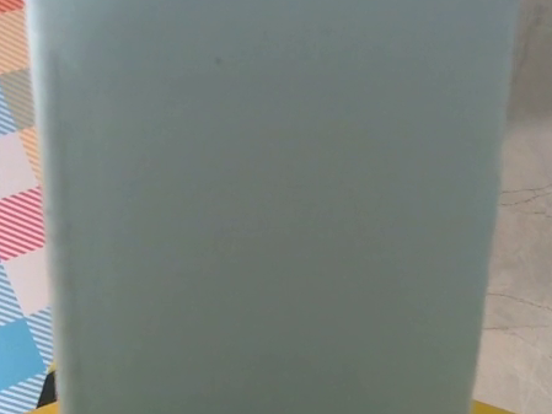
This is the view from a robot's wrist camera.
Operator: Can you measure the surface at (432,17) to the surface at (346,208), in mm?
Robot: Roughly 21 millimetres in a straight line.
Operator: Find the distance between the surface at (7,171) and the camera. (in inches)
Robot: It's roughly 27.2 inches from the lens.
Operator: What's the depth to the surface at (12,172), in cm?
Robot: 69.3 centimetres from the camera.
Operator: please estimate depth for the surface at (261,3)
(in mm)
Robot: I'd say 48 millimetres.
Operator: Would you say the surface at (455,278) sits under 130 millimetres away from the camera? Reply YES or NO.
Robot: YES
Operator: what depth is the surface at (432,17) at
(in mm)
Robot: 50 millimetres, roughly.
